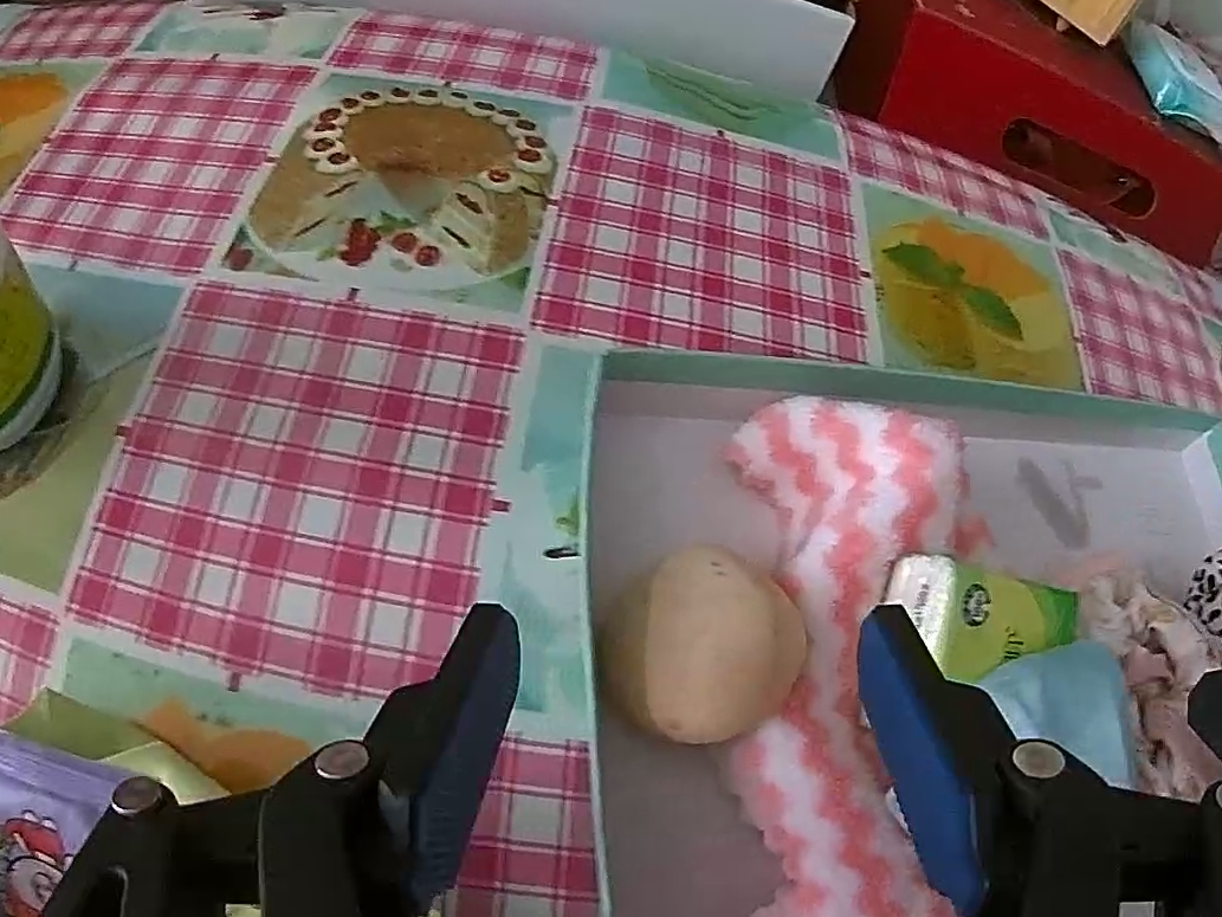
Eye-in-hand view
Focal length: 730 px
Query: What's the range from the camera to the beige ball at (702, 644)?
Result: 16.2 centimetres
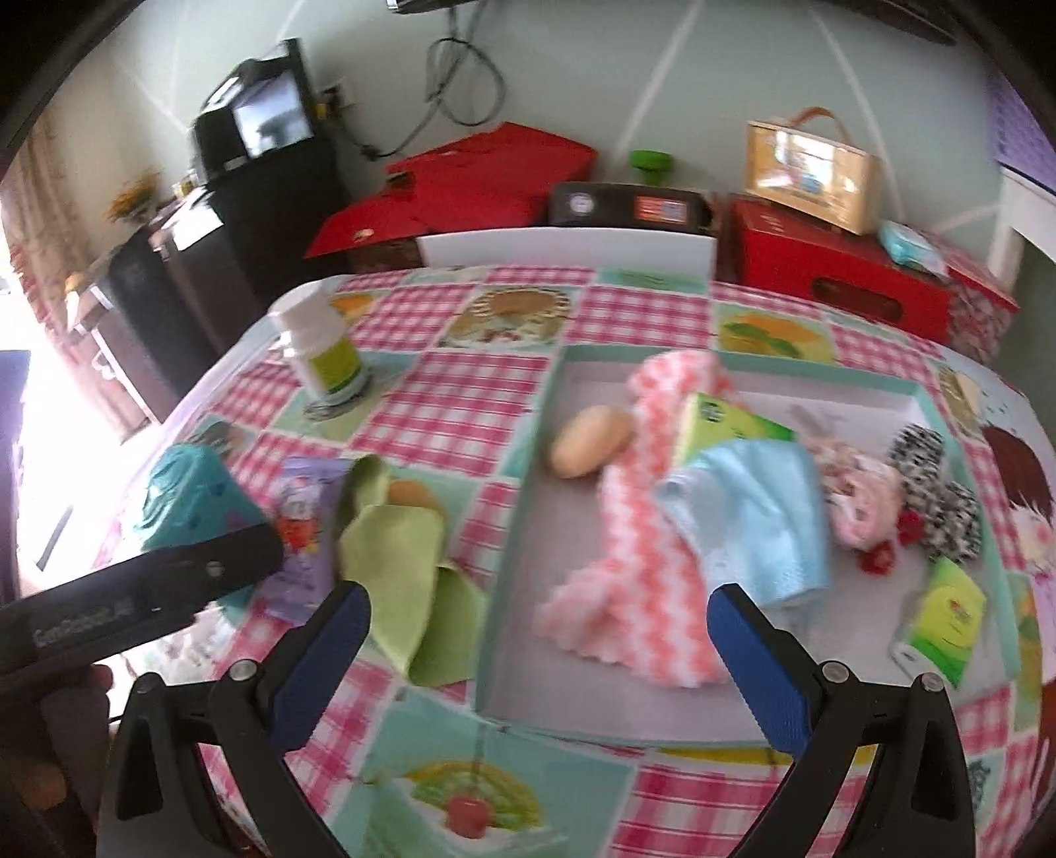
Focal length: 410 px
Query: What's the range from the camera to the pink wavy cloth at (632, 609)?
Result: 15.6 centimetres
